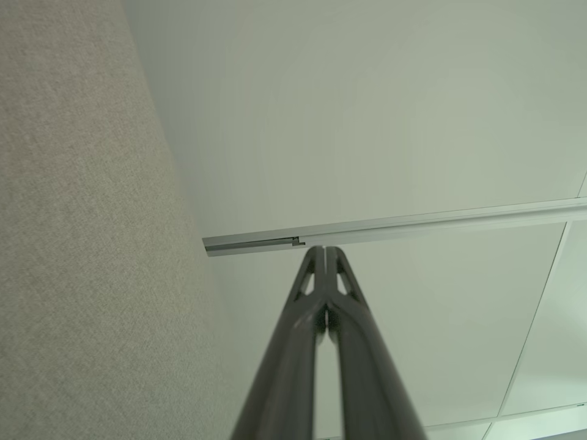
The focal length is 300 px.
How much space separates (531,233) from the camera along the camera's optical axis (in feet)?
1.466

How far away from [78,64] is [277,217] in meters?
0.299

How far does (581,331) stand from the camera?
0.540 meters

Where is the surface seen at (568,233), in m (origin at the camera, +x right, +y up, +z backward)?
(0.450, -0.023, -0.439)

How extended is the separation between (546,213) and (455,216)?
153 mm

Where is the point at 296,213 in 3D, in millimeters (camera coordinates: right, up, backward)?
(6, 9, -457)

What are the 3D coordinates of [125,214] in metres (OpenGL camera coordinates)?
(-0.125, 0.004, -0.243)

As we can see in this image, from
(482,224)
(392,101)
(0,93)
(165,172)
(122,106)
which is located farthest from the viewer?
(482,224)

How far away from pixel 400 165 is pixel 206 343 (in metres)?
0.336

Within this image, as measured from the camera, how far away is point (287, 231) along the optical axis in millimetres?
474

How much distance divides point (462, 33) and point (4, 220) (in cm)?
43.6

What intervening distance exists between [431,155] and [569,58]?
0.671 ft

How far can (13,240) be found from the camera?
0.159m

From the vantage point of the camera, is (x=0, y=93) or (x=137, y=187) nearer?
(x=0, y=93)

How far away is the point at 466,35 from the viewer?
325 mm

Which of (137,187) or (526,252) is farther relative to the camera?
(526,252)

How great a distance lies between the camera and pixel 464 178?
16.14 inches

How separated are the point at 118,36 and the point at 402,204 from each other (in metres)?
0.378

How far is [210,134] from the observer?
422 mm

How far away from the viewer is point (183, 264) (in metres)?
0.327

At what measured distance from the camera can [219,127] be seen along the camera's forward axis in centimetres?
43.1

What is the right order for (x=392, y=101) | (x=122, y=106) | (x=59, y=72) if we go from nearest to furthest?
(x=59, y=72)
(x=122, y=106)
(x=392, y=101)

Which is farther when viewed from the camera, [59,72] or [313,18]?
[313,18]
